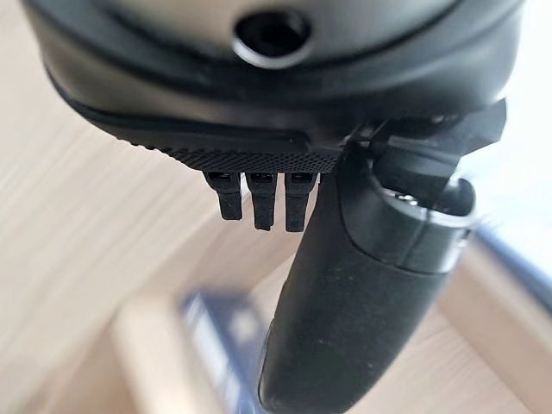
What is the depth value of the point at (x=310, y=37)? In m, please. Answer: Approximately 0.041 metres
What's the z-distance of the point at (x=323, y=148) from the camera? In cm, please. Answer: Approximately 6.0 centimetres
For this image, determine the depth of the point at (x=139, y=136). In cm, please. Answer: Approximately 6.0 centimetres
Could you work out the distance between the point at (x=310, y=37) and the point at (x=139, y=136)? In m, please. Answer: Approximately 0.043 metres
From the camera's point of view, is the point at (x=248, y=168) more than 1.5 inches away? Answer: Yes
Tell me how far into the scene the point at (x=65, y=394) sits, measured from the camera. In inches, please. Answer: Approximately 16.6 inches
